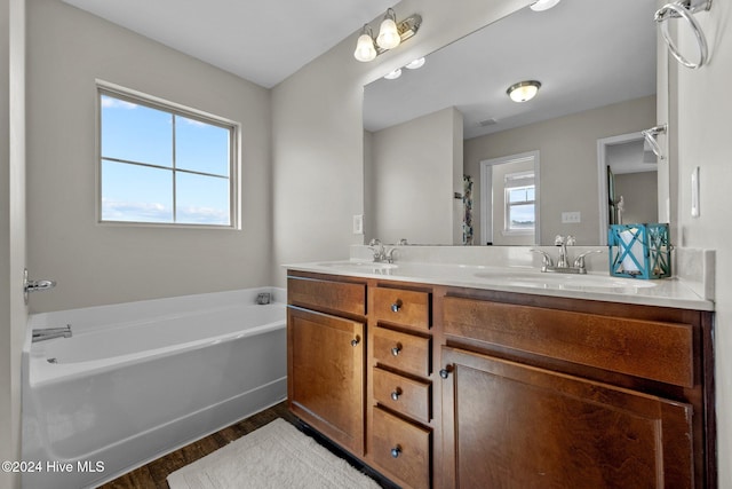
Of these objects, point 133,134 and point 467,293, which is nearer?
point 467,293

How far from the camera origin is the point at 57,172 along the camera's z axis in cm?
181

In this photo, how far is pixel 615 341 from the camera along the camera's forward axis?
0.71m

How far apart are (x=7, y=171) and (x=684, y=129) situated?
2.01 metres

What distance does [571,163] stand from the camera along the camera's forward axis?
1.27m

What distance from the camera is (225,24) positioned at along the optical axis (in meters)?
2.02

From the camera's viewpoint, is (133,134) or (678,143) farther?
(133,134)

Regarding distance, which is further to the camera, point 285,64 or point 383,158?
point 285,64

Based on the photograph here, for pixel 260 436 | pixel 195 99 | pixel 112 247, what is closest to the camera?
pixel 260 436

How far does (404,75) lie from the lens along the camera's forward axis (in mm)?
1798

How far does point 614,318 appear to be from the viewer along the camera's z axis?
2.33 ft

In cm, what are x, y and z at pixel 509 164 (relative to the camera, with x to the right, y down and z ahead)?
(67, -37, 143)

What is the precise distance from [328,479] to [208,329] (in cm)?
154

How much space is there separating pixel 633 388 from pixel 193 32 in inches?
113

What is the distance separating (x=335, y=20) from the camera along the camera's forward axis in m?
1.97

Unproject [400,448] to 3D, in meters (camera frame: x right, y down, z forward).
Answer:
(0.13, 0.76, 1.15)

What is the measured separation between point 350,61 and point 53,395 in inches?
92.9

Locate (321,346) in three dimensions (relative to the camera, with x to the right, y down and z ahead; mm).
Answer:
(-213, 491, 1485)

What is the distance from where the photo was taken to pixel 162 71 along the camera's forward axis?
222 cm

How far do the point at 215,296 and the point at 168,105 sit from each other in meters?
1.49

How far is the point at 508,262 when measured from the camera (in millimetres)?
1423

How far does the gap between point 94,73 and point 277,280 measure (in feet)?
6.17

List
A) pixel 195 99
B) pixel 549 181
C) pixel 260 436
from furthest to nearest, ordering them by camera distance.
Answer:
pixel 195 99 > pixel 260 436 > pixel 549 181
